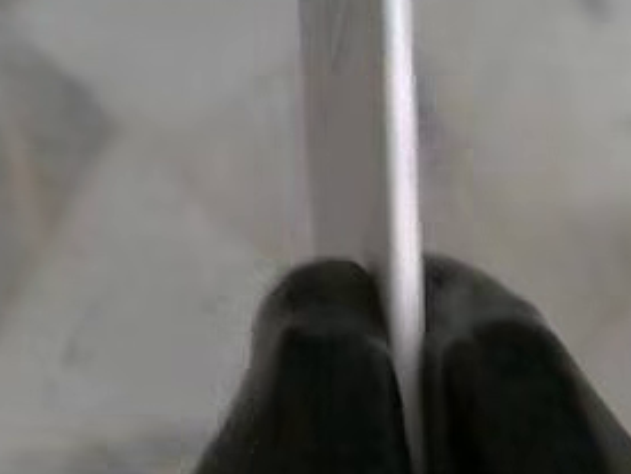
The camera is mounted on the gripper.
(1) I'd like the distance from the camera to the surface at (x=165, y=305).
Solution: about 68.3 centimeters
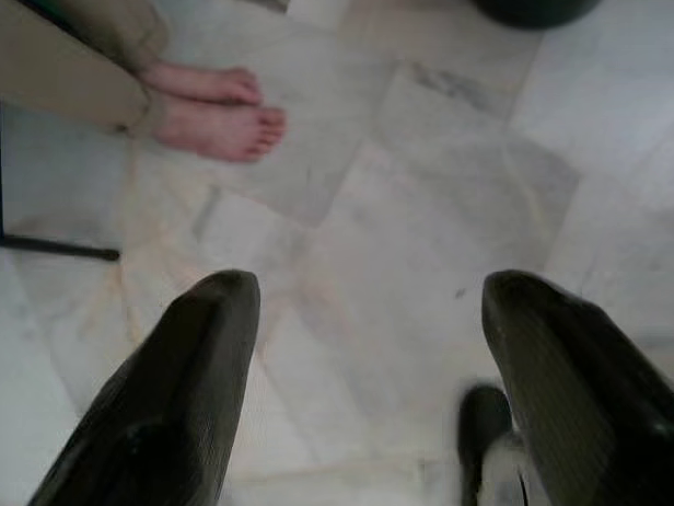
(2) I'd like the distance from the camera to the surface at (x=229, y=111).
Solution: about 72.0 centimeters
